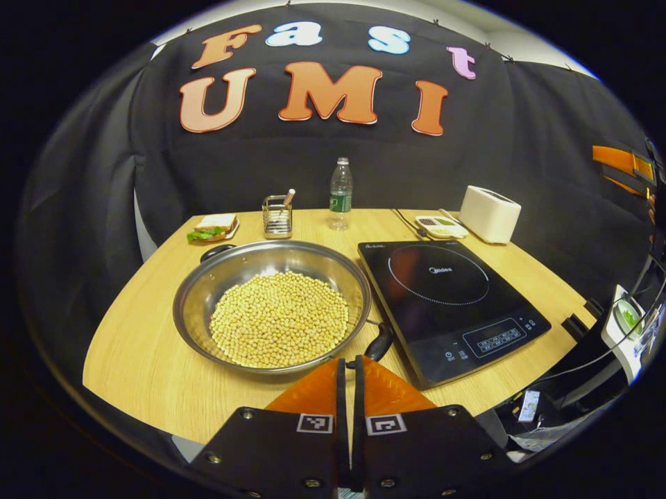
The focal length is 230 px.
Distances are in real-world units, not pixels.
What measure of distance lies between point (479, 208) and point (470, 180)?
14.69 inches

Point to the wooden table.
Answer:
(137, 361)

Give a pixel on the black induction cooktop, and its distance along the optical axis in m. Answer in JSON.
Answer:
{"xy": [450, 298], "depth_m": 0.318}

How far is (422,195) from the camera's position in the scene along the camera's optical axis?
91.0cm

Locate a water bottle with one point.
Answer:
(340, 193)

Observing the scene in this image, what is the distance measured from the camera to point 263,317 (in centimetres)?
32.0

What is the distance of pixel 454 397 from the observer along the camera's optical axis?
0.20 meters

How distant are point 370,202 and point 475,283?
637mm

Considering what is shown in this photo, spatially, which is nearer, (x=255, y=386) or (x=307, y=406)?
(x=307, y=406)

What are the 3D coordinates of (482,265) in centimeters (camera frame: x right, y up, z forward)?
(32.5, -4.0, 40.4)

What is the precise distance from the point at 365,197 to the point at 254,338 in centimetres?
76.0

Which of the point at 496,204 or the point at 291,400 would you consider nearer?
the point at 291,400

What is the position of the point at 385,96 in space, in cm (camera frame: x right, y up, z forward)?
(18.8, 66.3, 63.7)

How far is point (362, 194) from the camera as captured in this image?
877mm

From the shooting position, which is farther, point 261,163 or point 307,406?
point 261,163

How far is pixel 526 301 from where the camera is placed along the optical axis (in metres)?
0.29

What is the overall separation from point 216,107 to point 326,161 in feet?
1.69

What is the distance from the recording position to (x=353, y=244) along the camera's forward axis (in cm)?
58.1

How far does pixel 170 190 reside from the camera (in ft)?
2.41

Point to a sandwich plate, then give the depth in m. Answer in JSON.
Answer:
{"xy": [212, 228], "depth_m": 0.540}

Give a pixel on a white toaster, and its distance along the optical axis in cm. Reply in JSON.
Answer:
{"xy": [490, 213], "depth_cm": 57.0}

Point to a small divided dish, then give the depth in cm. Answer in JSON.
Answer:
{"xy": [439, 225], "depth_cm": 67.1}

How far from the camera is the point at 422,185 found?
87.9 cm
